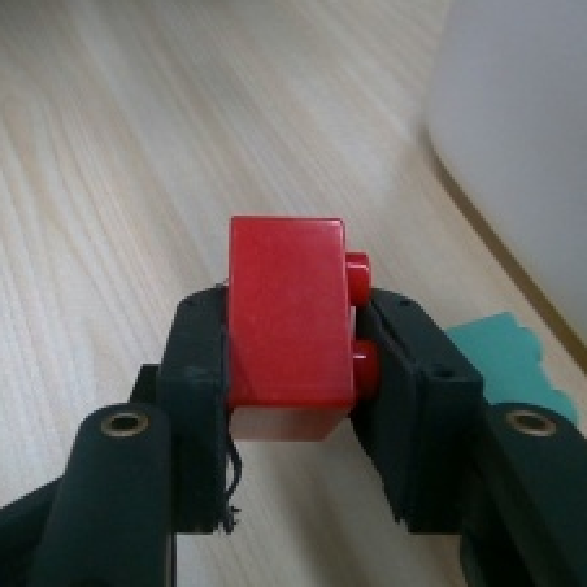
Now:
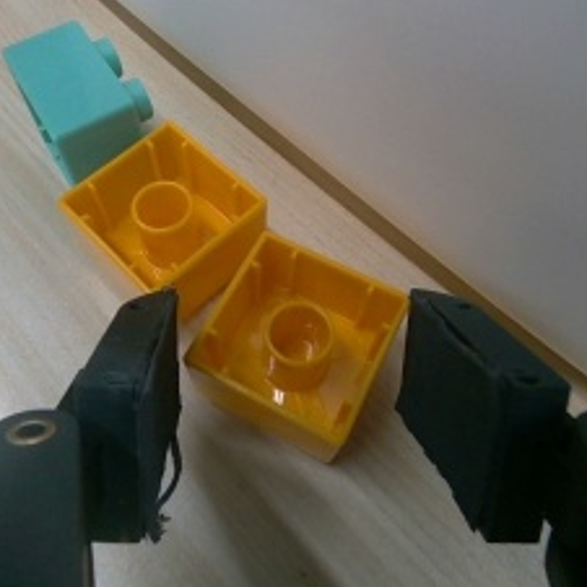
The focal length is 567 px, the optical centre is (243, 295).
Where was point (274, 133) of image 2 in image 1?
out of view
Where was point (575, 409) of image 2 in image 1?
on the gripper
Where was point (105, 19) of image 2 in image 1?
[461, 228]
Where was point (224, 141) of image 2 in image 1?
out of view
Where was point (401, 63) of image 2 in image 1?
out of view
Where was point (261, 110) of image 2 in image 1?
out of view
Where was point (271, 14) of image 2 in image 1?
out of view
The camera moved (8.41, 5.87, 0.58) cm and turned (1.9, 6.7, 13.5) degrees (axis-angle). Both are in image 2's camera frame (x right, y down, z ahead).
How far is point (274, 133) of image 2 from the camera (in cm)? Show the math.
In image 1: out of view, so can't triangulate
Depth by eye ≈ 15.3 cm
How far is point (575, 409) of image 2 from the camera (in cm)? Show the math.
In image 1: it moves with the camera, so can't triangulate
Depth by eye ≈ 11.5 cm
